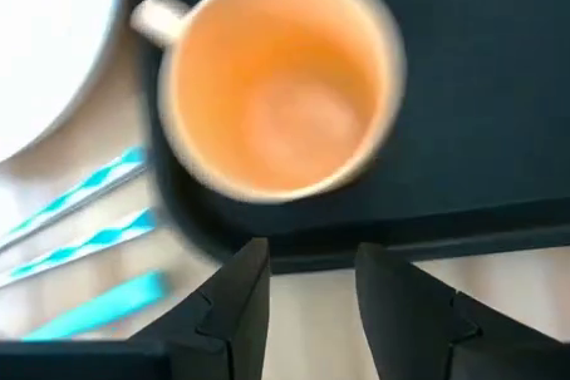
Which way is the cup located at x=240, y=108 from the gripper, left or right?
left
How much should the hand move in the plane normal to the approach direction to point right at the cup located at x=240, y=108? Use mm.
left 28 millimetres, then up 23 millimetres
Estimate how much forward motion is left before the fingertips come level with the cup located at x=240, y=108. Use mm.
103 millimetres
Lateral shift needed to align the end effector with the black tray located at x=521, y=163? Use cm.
right 11.7 centimetres
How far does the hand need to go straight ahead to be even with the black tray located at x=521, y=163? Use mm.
105 millimetres
